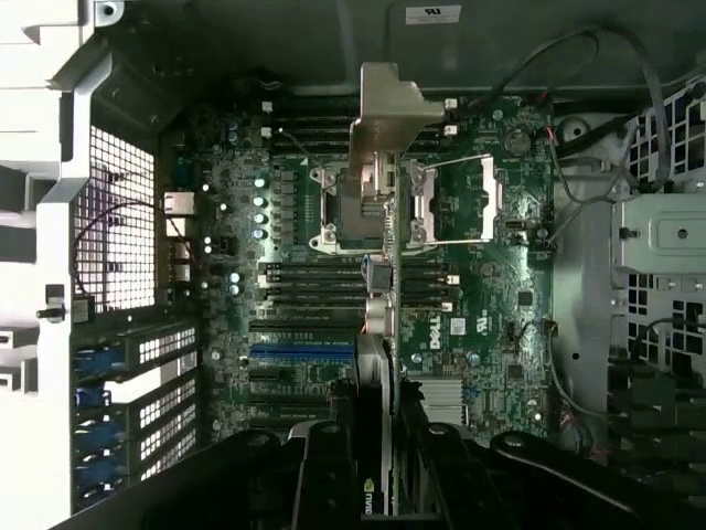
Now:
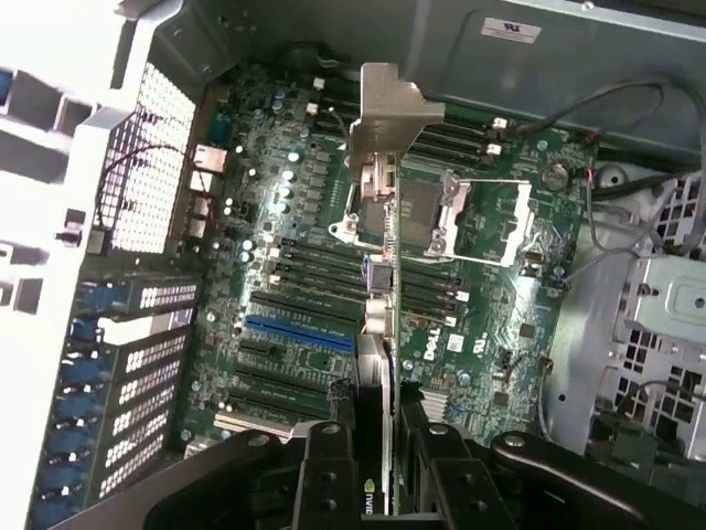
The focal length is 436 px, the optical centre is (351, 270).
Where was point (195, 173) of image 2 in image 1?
[168, 221]
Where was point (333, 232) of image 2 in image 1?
[315, 246]
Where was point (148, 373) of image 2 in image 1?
[164, 424]
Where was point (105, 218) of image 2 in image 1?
[86, 285]
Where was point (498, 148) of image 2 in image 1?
[454, 128]
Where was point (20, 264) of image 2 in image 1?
[23, 346]
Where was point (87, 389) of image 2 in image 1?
[107, 453]
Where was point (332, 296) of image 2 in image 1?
[327, 308]
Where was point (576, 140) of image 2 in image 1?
[529, 102]
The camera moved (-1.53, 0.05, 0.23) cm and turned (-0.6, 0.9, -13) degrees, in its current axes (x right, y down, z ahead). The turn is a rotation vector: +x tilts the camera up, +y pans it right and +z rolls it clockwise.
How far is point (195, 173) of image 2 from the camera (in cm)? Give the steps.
Match in image 1: (168, 221)
Lens distortion: small
Without the rotation = (168, 221) rotated by (0.6, -0.9, 13) degrees = (176, 175)
Disparity in x = 176 - 195 = -19 px
Pixels from centre = 176 - 351 = -175 px
Depth = (focal length * move right - pixels from centre * move ahead) / disparity = (436 * (-1.53) - (-175) * 0.23) / (-19) = (-667.08 - (-40.25)) / (-19) = -626.83 / (-19) = 33.0 cm
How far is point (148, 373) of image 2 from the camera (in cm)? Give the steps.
Match in image 1: (164, 424)
Lens distortion: small
Without the rotation = (164, 424) rotated by (0.6, -0.9, 13) degrees = (127, 373)
Disparity in x = 127 - 148 = -21 px
Pixels from centre = 127 - 351 = -224 px
Depth = (focal length * move right - pixels from centre * move ahead) / disparity = (436 * (-1.53) - (-224) * 0.23) / (-21) = (-667.08 - (-51.52)) / (-21) = -615.56 / (-21) = 29.3 cm
